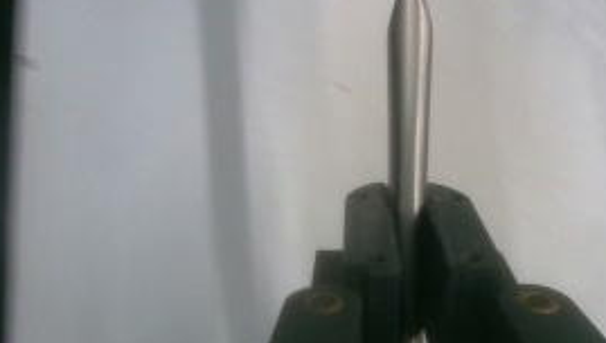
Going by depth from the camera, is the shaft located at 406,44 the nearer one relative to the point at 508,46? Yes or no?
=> Yes.
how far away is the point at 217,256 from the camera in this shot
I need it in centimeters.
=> 15 centimeters or so.
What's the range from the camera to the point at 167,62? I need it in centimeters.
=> Depth: 16 centimeters.
